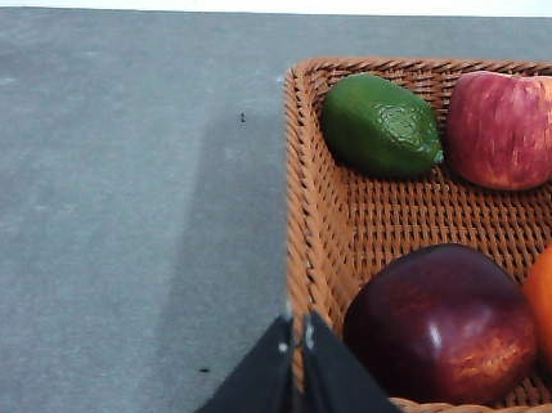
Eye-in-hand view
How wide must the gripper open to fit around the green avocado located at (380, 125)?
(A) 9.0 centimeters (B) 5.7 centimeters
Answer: B
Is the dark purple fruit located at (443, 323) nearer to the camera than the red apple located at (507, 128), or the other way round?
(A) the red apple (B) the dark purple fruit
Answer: B
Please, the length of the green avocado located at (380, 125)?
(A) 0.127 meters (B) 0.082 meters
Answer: B
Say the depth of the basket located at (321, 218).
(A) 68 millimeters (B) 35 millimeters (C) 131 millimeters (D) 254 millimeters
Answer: D
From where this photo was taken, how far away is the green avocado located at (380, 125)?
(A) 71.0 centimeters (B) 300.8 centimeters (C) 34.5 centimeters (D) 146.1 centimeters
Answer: C
